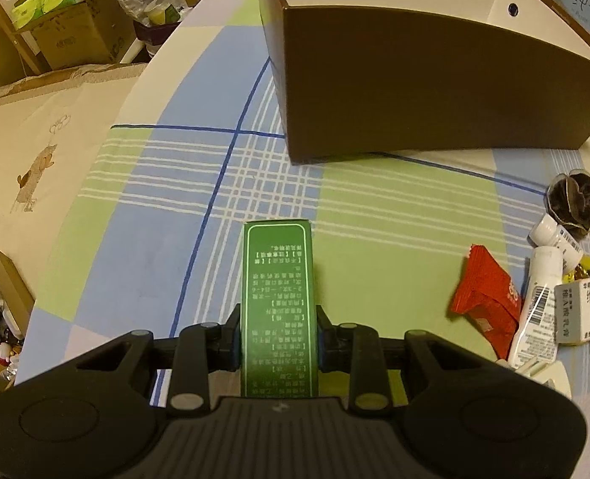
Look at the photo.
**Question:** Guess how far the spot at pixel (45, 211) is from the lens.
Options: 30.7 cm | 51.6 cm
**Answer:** 51.6 cm

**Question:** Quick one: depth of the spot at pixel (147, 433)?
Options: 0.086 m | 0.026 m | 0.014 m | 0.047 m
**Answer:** 0.047 m

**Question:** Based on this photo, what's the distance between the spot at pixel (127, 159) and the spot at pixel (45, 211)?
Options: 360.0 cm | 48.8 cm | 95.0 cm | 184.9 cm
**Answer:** 48.8 cm

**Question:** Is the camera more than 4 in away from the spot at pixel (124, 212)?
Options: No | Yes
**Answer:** Yes

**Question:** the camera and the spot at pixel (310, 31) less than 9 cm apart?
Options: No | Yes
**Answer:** No

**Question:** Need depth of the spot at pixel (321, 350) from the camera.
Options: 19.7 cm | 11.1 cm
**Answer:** 11.1 cm

